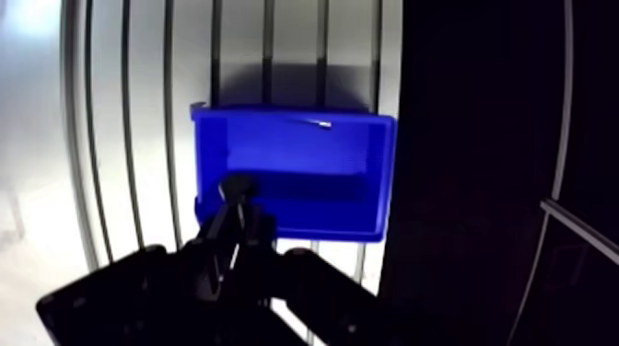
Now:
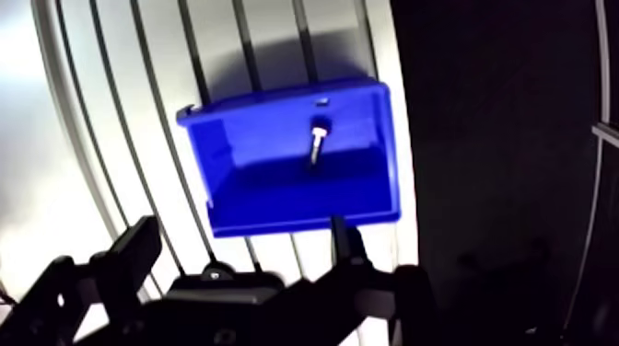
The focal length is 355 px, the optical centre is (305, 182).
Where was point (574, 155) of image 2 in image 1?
[519, 226]
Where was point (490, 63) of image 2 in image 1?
[455, 127]
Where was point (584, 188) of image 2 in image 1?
[524, 258]
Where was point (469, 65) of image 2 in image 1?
[434, 127]
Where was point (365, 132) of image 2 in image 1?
[359, 159]
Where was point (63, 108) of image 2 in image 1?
[67, 73]
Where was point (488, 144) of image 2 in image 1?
[438, 204]
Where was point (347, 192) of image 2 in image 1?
[332, 211]
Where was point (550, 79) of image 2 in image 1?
[509, 152]
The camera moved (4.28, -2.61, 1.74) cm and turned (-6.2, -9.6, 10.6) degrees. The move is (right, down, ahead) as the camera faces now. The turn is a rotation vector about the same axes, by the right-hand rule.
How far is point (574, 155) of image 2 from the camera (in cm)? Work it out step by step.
Same point in image 1: (519, 226)
Lens distortion: too large to triangulate
Estimated depth: about 114.6 cm
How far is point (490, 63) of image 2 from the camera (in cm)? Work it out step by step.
Same point in image 1: (455, 127)
Lens distortion: too large to triangulate
Estimated depth: about 104.0 cm
